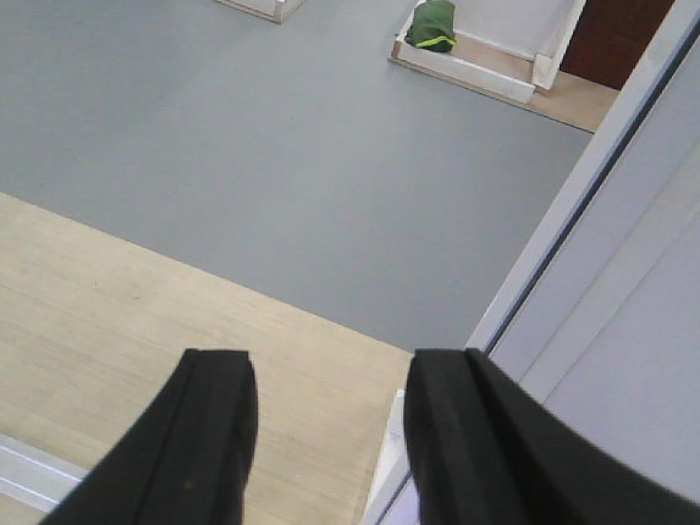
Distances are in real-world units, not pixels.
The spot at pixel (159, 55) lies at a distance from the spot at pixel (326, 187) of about 0.91 metres.
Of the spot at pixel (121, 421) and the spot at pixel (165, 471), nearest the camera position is the spot at pixel (165, 471).
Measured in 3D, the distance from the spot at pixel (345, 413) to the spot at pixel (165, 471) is 1.25 metres.
